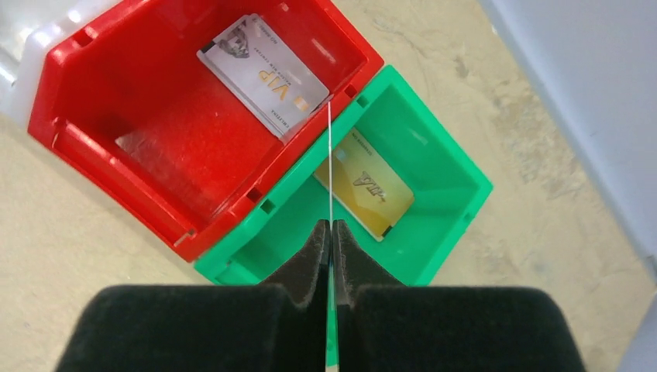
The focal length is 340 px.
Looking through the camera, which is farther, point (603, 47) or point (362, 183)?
point (603, 47)

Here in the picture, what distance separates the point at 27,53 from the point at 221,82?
0.379ft

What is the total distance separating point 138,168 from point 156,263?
0.230ft

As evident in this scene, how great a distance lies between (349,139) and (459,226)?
11.3cm

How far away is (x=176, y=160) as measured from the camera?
0.797 ft

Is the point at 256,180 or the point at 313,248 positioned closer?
the point at 313,248

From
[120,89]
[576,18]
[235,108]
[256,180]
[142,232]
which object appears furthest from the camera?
[576,18]

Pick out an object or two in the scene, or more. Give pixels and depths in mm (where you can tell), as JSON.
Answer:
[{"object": "red tray", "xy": [117, 155], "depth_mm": 203}, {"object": "thin card", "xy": [328, 155]}, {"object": "gold card", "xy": [364, 184], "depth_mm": 288}, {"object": "silvery card", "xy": [264, 74], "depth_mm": 261}, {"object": "green tray", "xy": [465, 178], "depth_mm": 246}]

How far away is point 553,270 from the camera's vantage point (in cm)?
37.4

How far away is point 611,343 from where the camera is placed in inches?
15.90

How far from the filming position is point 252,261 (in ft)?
0.790

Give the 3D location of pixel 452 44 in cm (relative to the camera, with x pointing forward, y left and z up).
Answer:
(34.1, -11.9, 15.0)

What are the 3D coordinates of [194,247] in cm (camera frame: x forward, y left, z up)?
(20.2, 8.4, -3.4)

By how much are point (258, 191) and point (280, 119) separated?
9.5 centimetres

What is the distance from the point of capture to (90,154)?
0.189m

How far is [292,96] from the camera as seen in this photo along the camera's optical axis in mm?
268

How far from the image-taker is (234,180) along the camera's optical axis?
0.256 meters

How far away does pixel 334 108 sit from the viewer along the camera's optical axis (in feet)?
0.675
